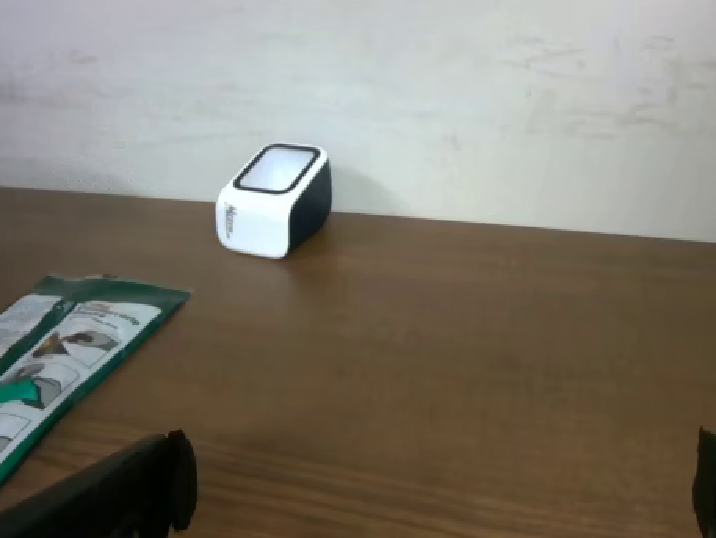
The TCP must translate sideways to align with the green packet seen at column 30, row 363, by 11 inches left.
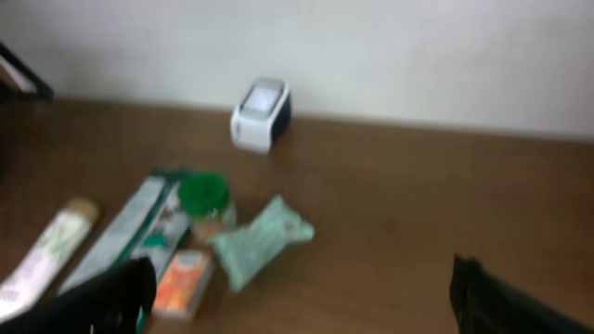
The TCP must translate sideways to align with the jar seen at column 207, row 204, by 4 inches left.
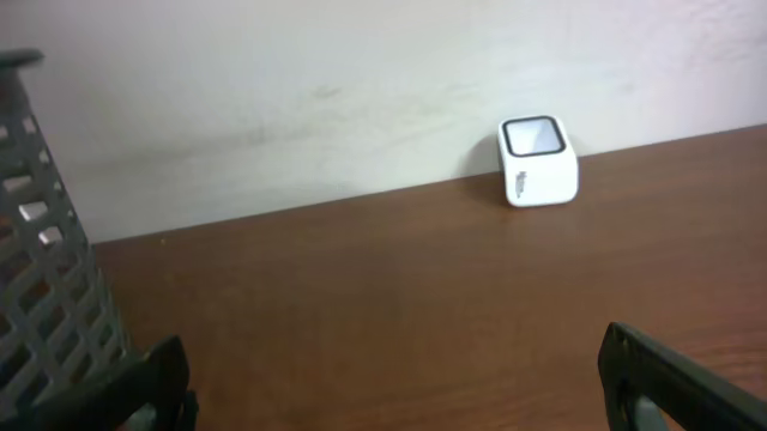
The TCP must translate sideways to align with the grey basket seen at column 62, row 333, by 8 inches left.
